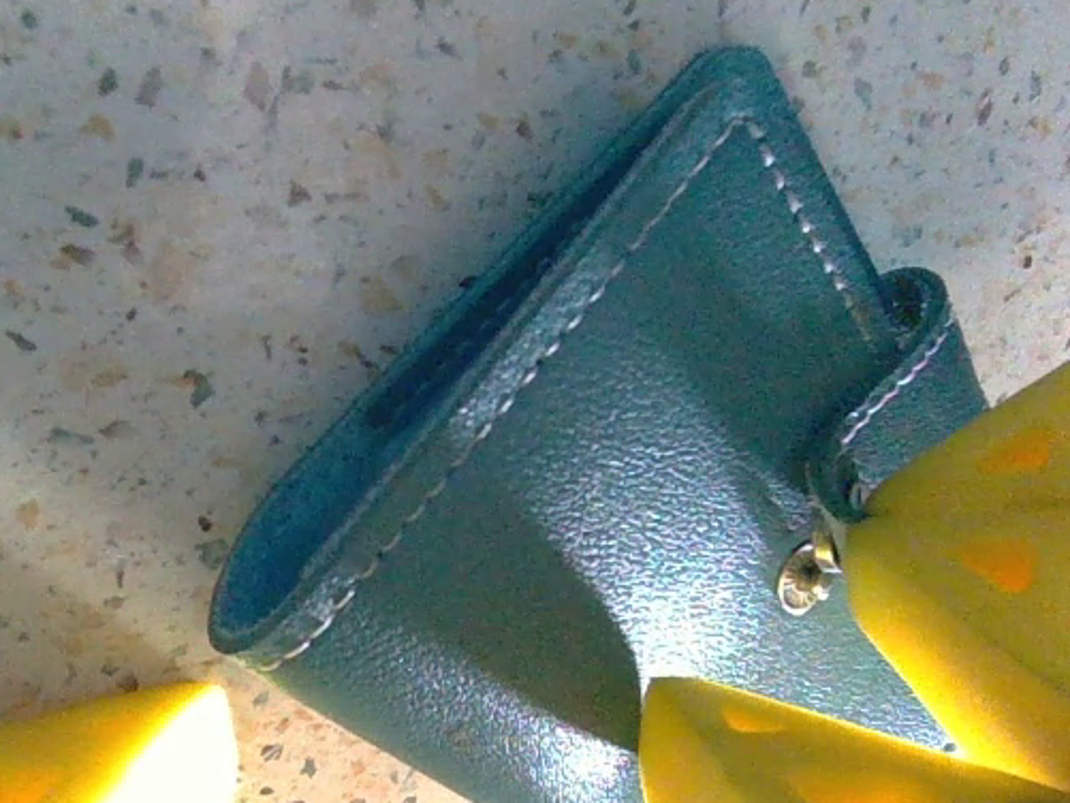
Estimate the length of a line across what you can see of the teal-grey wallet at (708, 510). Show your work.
Physical span: about 7.9 cm
Endpoints: (441, 781), (937, 280)
Span in the image = sqrt((937 - 441)^2 + (781 - 280)^2) = 705 px
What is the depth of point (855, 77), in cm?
9.9
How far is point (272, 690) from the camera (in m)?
0.093
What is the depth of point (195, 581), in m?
0.085
